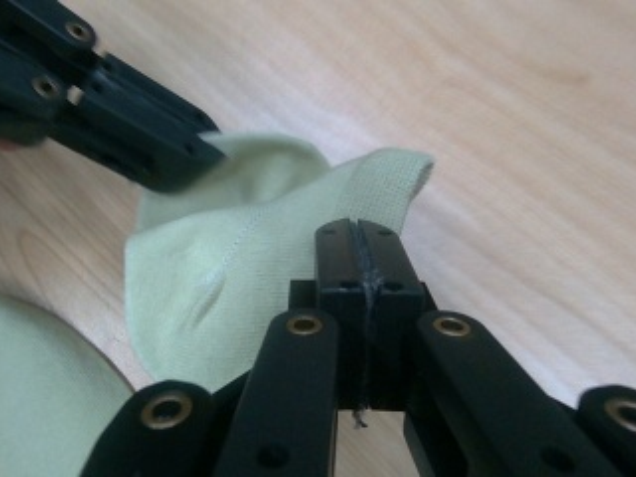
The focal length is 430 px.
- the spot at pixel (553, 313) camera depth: 0.159 m
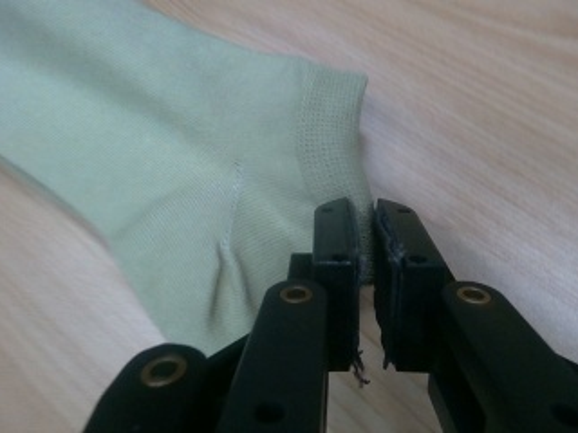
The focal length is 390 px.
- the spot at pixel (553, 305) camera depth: 0.114 m
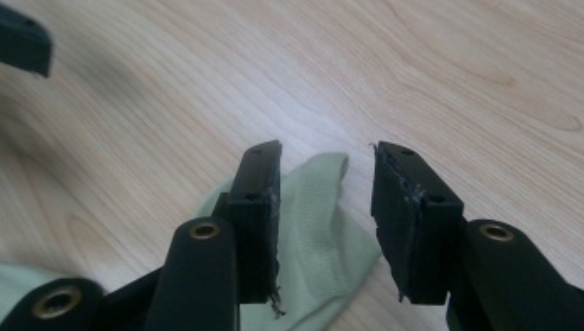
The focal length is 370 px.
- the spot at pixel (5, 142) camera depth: 0.197 m
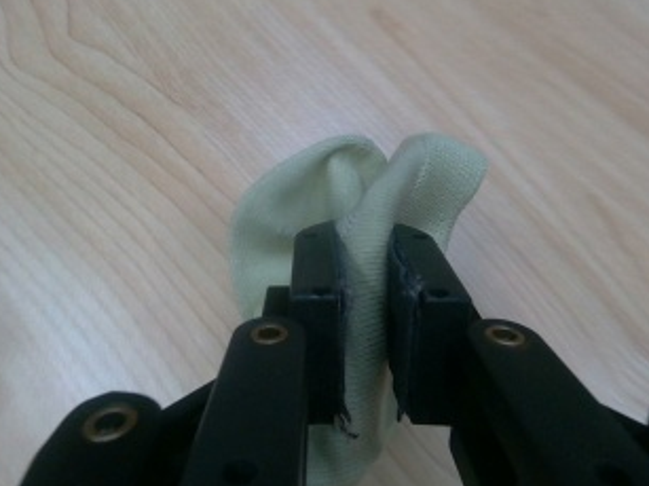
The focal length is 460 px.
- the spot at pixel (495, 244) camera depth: 0.166 m
